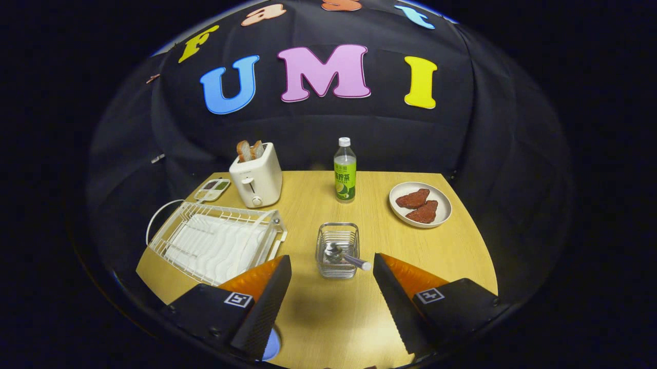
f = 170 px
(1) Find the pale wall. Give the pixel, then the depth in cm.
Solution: No pale wall visible.
(2) Can you tell how far the surface at <313, 186> is from the camera (cm)?
Solution: Roughly 59 cm.
(3) What depth does the camera see the toaster at (cm)?
Solution: Roughly 43 cm.
(4) At which pixel can you see a bottle, and how far away, in cm?
Solution: <344, 171>, 44 cm
(5) Locate a dish rack and estimate the distance from the camera (cm).
Solution: <215, 241>, 37 cm
